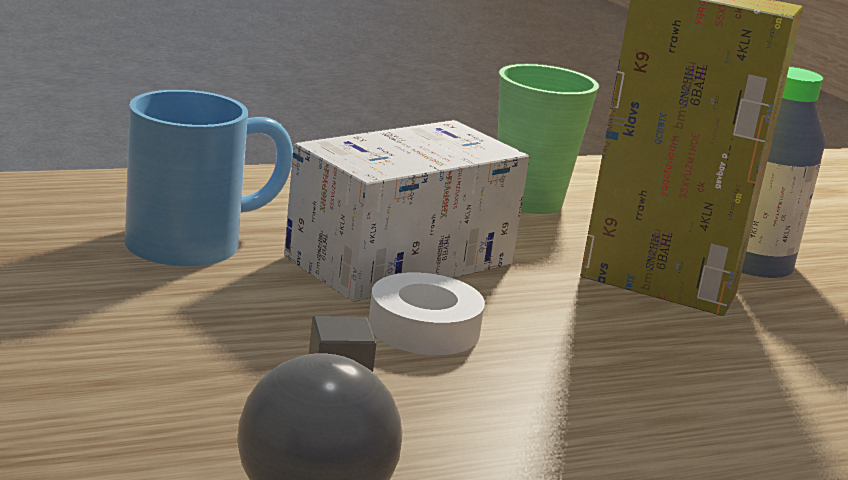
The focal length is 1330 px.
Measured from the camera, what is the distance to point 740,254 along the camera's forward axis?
2.531 ft

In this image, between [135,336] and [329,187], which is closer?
[135,336]

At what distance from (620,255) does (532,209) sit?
0.116 meters

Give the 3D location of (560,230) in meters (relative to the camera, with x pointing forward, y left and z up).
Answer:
(0.873, -0.090, 0.006)

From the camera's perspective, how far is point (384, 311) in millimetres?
691

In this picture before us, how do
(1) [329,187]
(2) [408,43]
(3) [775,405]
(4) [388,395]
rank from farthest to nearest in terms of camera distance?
1. (2) [408,43]
2. (1) [329,187]
3. (3) [775,405]
4. (4) [388,395]

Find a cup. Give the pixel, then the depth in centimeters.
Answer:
(545, 127), 86.4 centimeters

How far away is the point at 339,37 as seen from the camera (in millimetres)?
3766

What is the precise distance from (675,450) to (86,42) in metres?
3.011

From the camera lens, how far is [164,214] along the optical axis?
0.739 meters

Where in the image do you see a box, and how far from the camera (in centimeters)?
[688,146], 75.4 centimeters

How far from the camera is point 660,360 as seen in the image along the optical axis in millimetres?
715

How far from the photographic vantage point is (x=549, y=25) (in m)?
4.222

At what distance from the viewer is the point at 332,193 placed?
0.732 meters

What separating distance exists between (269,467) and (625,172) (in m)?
0.339

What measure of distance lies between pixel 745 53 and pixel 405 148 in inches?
7.76

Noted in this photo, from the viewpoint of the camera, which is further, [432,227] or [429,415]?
[432,227]

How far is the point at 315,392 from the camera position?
1.685 feet

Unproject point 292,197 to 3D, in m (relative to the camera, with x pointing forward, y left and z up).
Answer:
(0.763, 0.076, 0.024)
